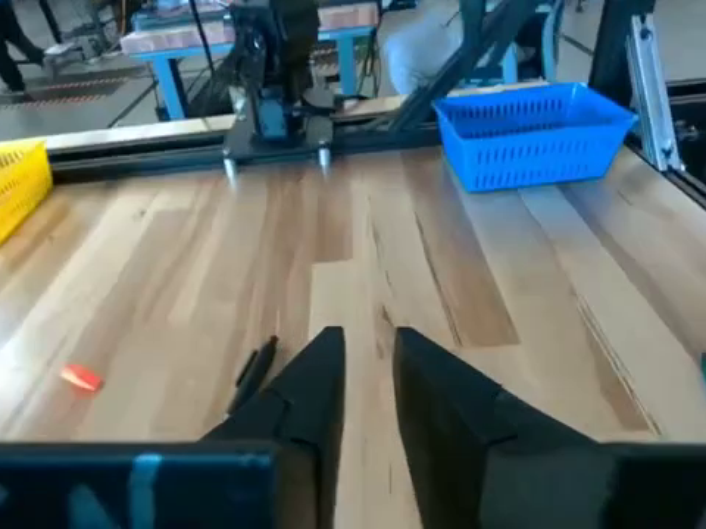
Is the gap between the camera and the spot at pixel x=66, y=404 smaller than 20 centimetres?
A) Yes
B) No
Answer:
B
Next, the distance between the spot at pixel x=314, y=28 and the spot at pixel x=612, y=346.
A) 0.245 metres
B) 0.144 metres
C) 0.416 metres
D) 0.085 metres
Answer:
C
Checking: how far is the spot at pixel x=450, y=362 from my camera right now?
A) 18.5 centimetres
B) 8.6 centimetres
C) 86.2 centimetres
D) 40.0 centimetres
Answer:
B
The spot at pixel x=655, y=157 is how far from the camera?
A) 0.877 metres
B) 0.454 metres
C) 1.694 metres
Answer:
B
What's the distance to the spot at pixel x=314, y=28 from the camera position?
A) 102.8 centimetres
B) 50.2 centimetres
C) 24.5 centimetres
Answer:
B
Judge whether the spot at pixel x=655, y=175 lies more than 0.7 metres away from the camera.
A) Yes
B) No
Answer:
B
